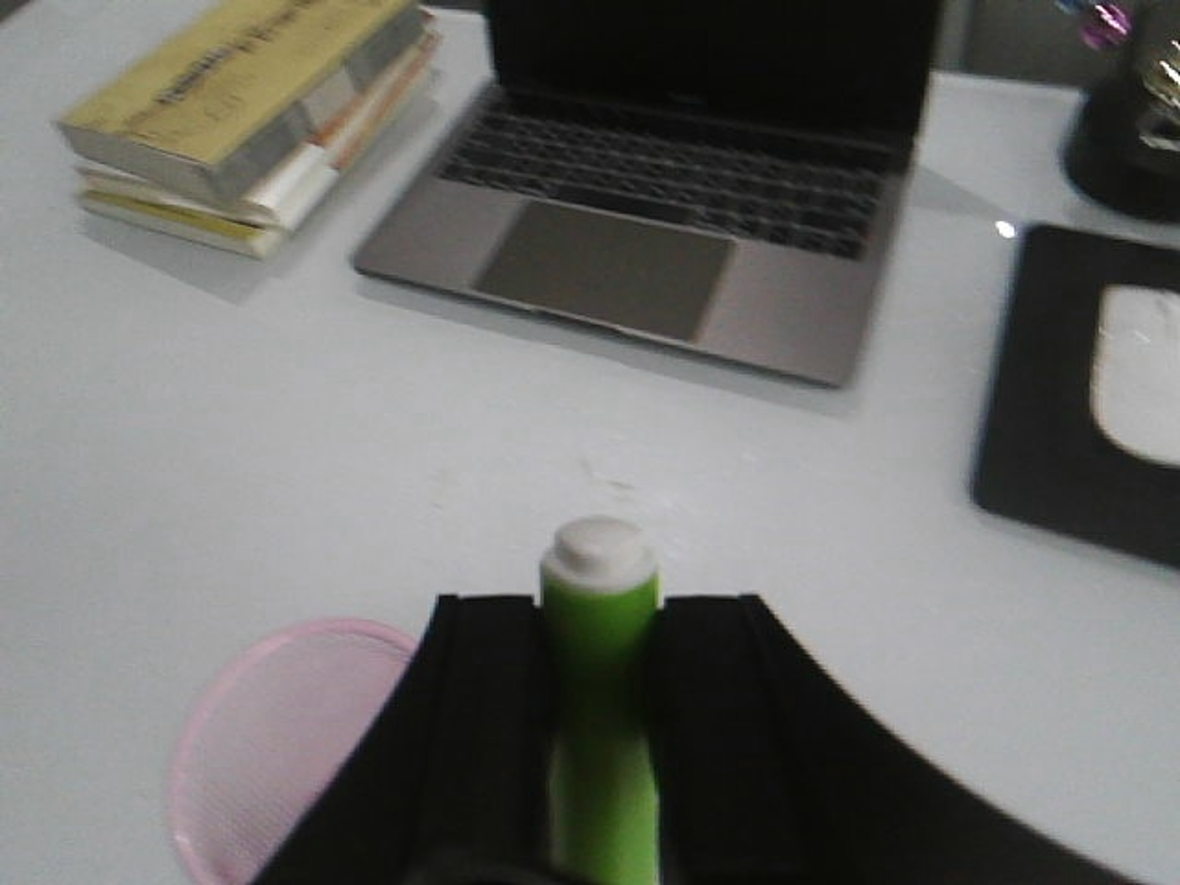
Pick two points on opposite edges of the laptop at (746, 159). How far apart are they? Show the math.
Actual span ~ 30.0 cm
Endpoints: (479, 95), (900, 197)
Span in pixels = sqrt((900 - 479)**2 + (197 - 95)**2) = 433 px
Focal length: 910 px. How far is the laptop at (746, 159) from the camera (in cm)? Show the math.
Depth = focal length * actual span / span in pixels = 910 * 30.0 / 433 = 63.0 cm
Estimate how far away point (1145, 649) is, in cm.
37.3
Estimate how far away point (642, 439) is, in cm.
46.2
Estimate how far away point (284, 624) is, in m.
0.414
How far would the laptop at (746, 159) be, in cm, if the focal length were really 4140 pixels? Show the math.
Depth = focal length * actual span / span in pixels = 4140 * 30.0 / 433 = 286.8 cm
